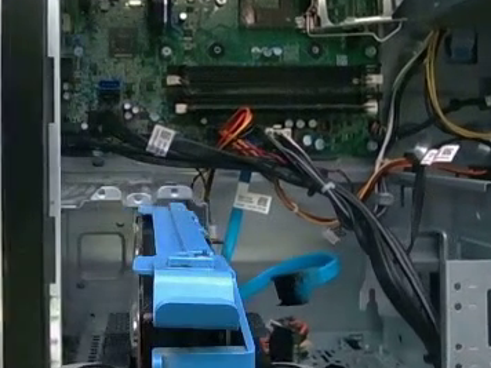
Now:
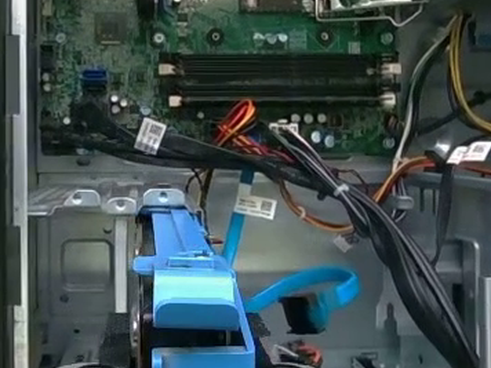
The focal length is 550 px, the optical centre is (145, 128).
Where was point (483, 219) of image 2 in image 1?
[450, 213]
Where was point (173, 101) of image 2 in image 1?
[179, 108]
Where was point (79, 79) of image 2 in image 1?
[95, 88]
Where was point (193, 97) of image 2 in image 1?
[198, 105]
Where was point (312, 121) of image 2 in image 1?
[303, 126]
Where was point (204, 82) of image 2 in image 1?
[207, 91]
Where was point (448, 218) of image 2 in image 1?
[421, 212]
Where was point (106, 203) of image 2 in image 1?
[126, 198]
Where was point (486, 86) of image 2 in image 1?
[461, 94]
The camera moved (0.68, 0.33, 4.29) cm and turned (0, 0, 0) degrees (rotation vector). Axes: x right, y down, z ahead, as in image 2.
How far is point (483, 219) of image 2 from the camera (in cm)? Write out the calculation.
Match in image 1: (450, 213)
Lens distortion: small
With the camera's turn undone = (450, 213) rotated by (0, 0, 0) degrees = (450, 213)
Parallax in x = 450 − 483 = -33 px
Pixels from centre = 450 − 145 = 305 px
Depth = (focal length × move right − pixels from centre × move ahead) / parallax = (550 × 0.68 − 305 × 4.29) / (-33) = (374 − 1308.45) / (-33) = -934.45 / (-33) = 28.3 cm
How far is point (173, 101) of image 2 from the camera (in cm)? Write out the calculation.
Match in image 1: (179, 108)
Lens distortion: small
With the camera's turn undone = (179, 108) rotated by (0, 0, 0) degrees = (179, 108)
Parallax in y = 108 − 101 = 7 px, too small to triangulate
Estimated depth ≈ 34.9 cm
